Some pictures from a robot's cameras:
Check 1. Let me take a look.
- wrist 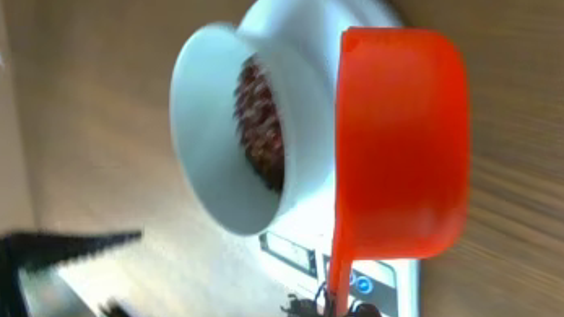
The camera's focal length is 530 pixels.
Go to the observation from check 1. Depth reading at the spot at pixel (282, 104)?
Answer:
Roughly 0.257m.
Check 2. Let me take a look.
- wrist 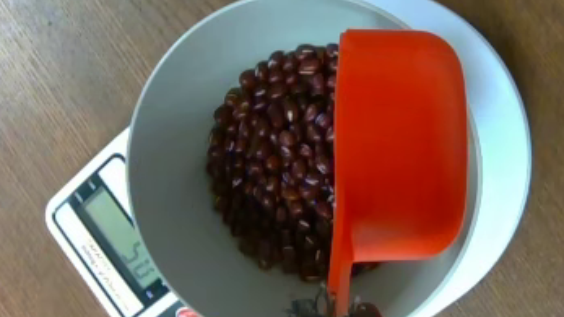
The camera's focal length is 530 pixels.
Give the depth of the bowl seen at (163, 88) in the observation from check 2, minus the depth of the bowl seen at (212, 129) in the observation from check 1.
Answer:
-0.168m.
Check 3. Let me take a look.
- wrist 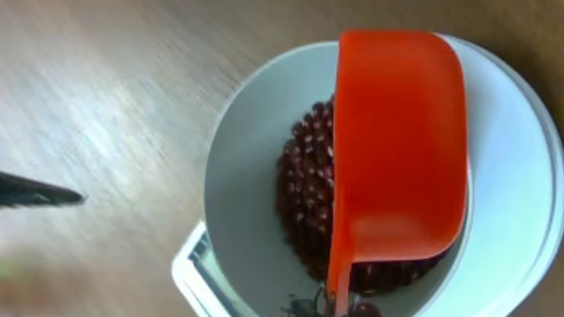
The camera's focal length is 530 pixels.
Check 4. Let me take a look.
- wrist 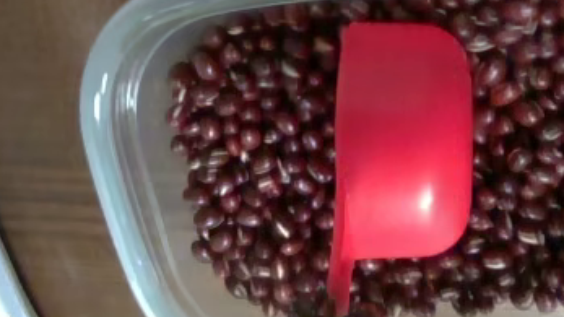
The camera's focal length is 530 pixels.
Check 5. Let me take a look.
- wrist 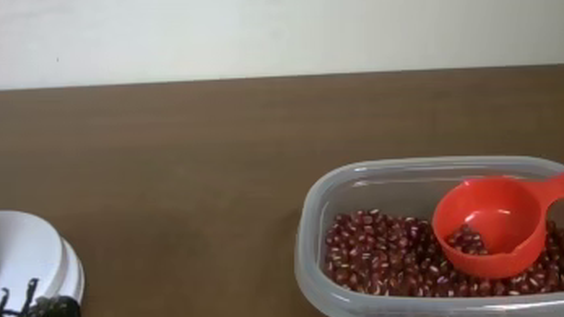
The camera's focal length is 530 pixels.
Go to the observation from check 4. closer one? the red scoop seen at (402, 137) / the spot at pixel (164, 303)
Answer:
The red scoop seen at (402, 137).
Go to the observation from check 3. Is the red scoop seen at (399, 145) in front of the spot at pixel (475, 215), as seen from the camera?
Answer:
Yes.
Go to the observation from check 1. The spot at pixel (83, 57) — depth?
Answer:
Roughly 0.703m.
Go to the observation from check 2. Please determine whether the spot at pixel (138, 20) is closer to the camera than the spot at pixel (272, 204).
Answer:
No.
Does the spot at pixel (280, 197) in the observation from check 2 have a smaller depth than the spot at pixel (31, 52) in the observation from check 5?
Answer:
Yes.
